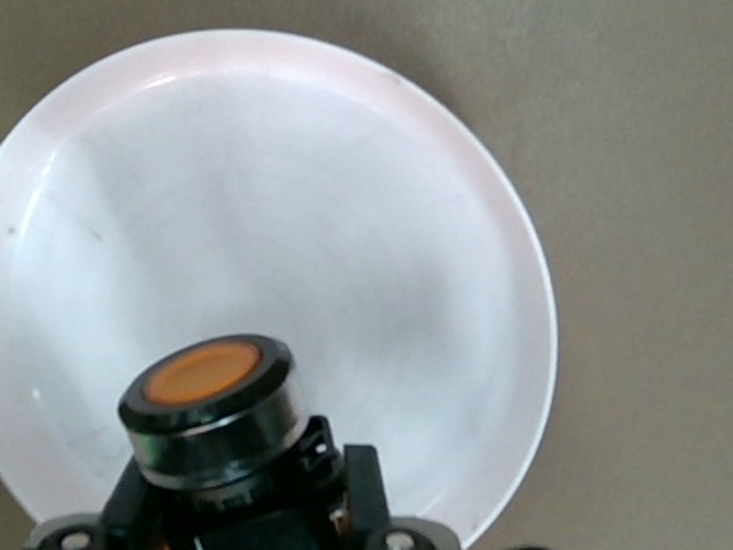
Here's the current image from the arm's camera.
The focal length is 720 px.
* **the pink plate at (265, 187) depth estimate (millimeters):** 219
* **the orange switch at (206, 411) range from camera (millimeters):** 126
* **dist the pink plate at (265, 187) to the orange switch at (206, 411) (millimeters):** 106
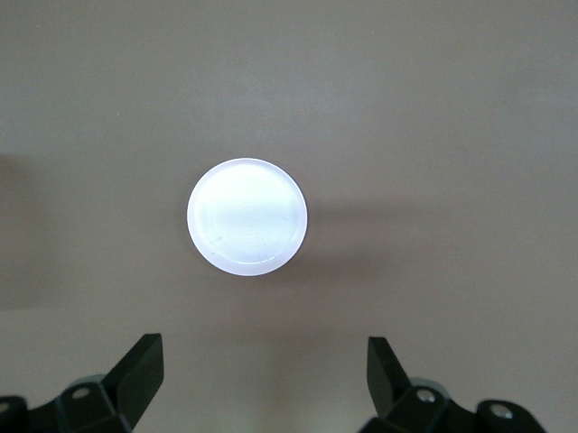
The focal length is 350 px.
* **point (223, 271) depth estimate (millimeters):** 574
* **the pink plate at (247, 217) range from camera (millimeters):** 555
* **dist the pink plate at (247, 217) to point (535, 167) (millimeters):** 458
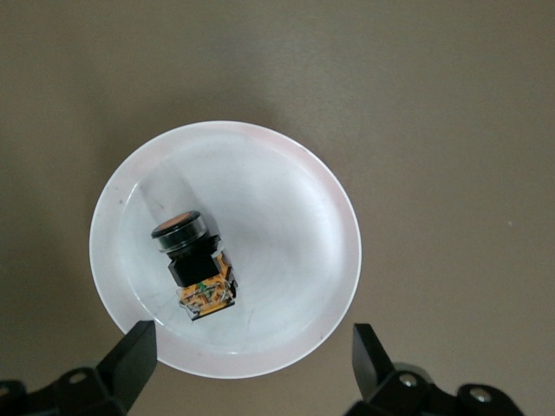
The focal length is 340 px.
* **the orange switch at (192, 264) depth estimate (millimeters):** 216
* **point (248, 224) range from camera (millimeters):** 241
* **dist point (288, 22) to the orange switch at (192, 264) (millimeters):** 169
